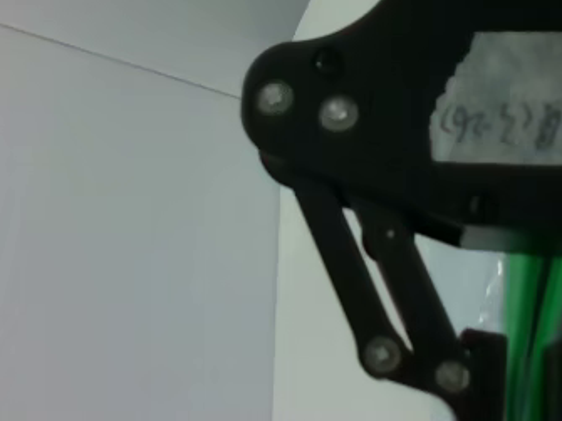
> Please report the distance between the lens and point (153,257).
about 65.5 centimeters
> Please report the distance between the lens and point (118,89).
about 74.7 centimeters
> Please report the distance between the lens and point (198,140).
about 74.6 centimeters
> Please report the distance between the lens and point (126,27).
about 79.6 centimeters
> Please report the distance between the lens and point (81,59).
about 75.2 centimeters
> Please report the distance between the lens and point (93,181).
about 67.7 centimeters
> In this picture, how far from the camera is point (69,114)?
about 70.9 centimeters
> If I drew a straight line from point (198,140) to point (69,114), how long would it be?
about 9.7 centimeters
